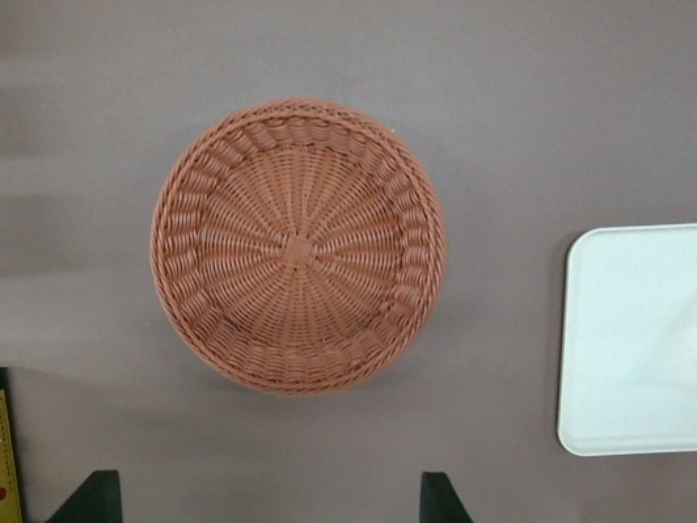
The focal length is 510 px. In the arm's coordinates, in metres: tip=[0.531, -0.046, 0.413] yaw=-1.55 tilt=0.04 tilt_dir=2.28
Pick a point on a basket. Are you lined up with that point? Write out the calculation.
Basket: at (299, 244)
Spot straight below the gripper: (309, 295)
Offset right in the image ≈ -0.010 m
Offset up in the image ≈ 0.056 m
Image right, in the arm's axes = (cos(yaw), sin(yaw)) = (cos(-1.55), sin(-1.55)) = (0.021, -1.000)
Image up, in the arm's axes = (-sin(yaw), cos(yaw)) = (1.000, 0.021)
Move = offset right × image right + offset up × image up = -0.010 × (0.021, -1.000) + 0.056 × (1.000, 0.021) = (0.056, 0.011) m
New position = tip + move = (0.531, -0.046) + (0.056, 0.011) = (0.587, -0.035) m
Distance to move = √(0.056² + 0.011²) = 0.057 m
Lined up (within 0.02 m)? 0.057 ≥ 0.02, so no
